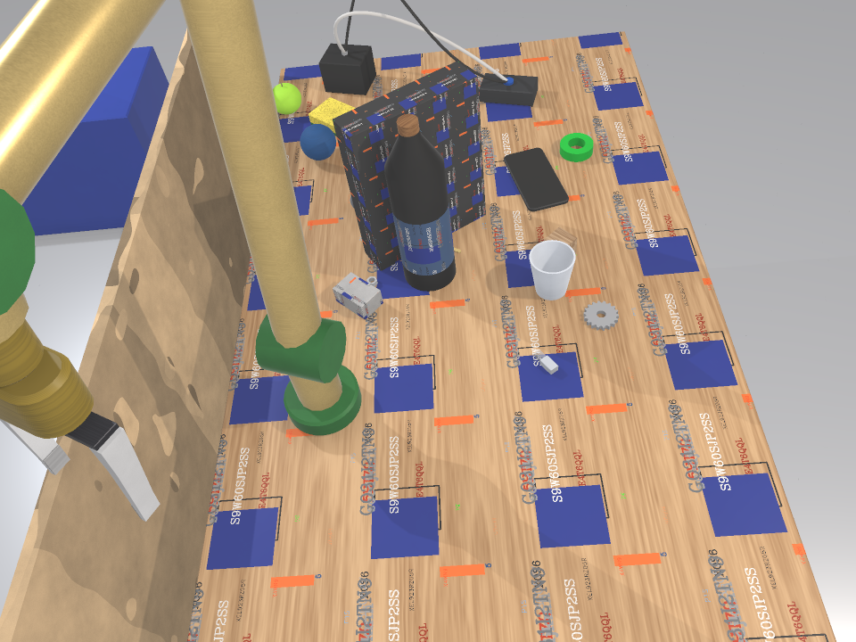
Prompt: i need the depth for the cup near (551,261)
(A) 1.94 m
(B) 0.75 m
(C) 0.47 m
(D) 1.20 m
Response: D

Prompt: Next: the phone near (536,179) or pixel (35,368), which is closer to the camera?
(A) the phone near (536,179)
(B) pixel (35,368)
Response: B

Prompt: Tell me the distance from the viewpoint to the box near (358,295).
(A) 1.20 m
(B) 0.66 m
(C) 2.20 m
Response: A

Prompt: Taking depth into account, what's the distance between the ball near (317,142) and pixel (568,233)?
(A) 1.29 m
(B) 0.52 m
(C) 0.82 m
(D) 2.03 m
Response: B

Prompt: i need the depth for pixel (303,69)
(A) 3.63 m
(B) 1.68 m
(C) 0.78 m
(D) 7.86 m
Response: B

